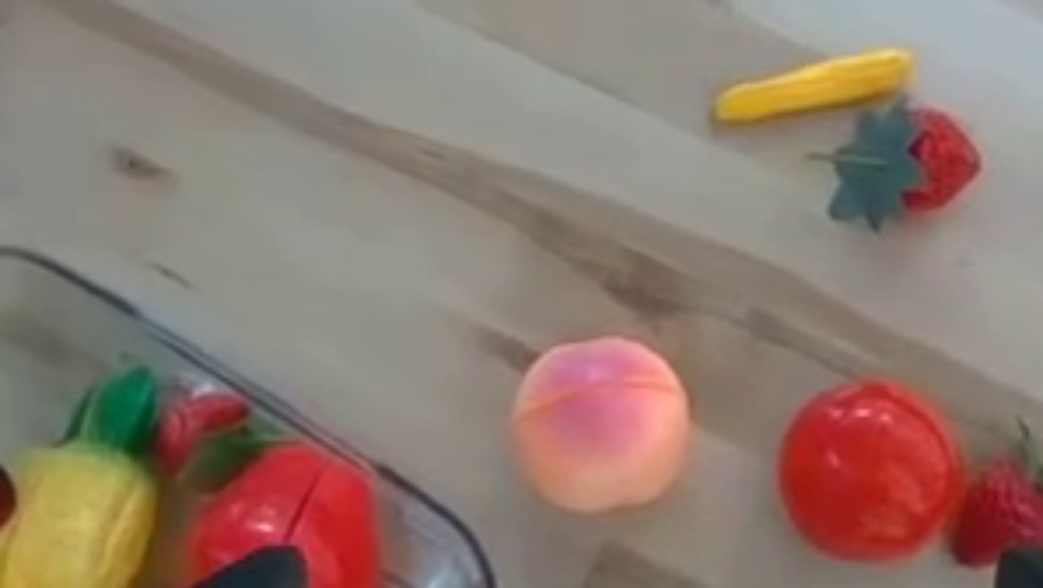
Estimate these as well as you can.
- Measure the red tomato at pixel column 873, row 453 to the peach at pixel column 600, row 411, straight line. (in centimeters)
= 7.9
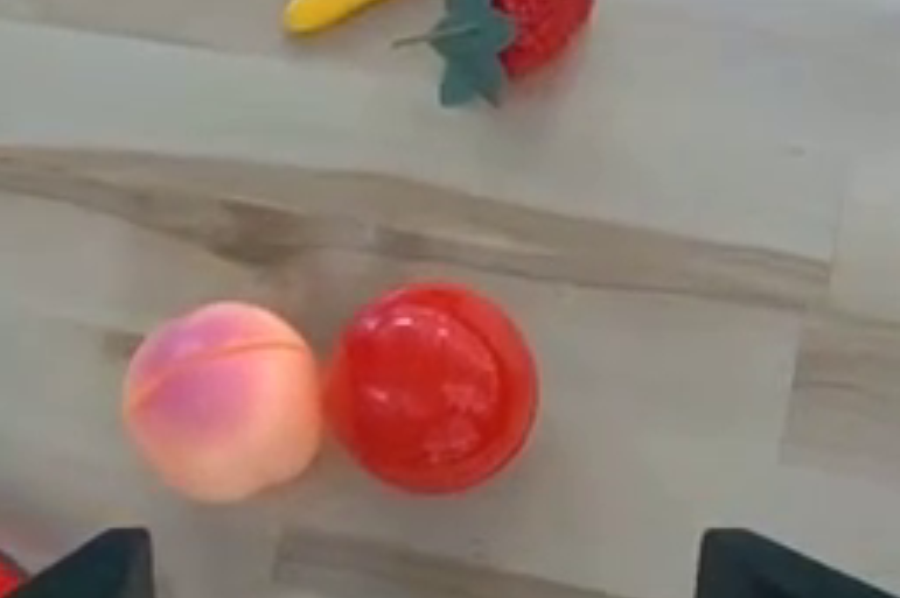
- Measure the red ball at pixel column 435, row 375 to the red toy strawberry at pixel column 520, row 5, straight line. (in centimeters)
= 10.1
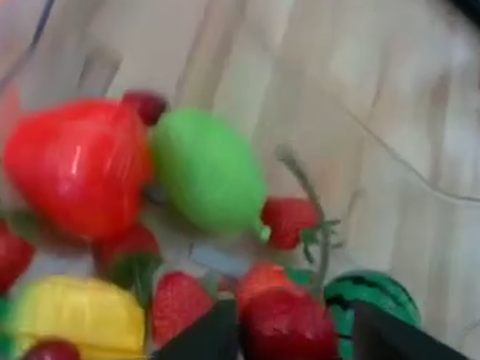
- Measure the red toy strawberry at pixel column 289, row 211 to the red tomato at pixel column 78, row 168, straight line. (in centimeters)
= 11.9
